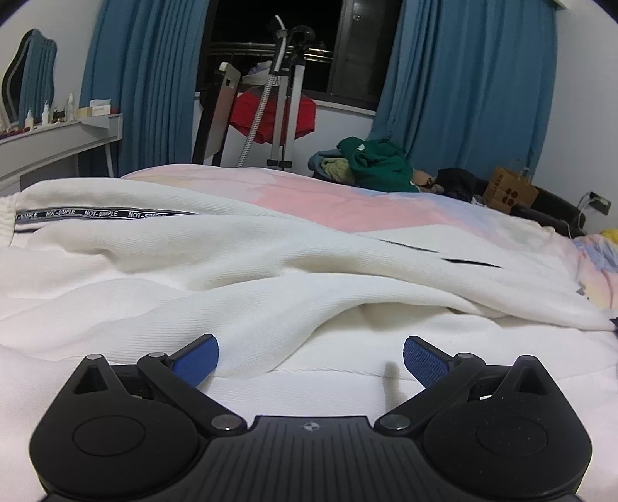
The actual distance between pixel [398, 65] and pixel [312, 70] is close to 0.6 m.
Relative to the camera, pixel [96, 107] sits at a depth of 1.1 m.
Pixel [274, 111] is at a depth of 1.1 m.
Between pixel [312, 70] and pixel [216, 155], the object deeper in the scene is pixel [312, 70].
